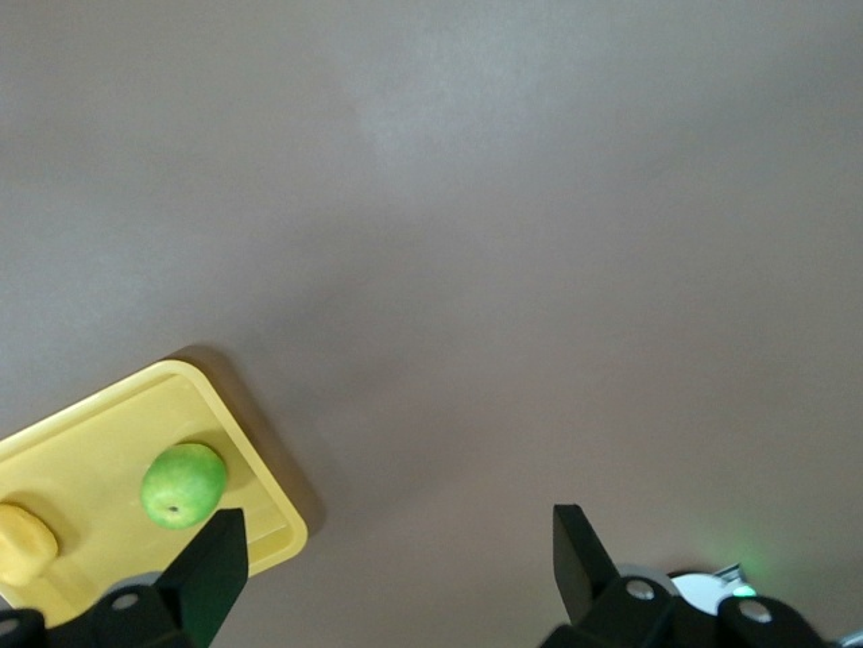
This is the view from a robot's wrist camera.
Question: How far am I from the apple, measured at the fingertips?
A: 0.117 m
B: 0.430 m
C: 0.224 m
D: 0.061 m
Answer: B

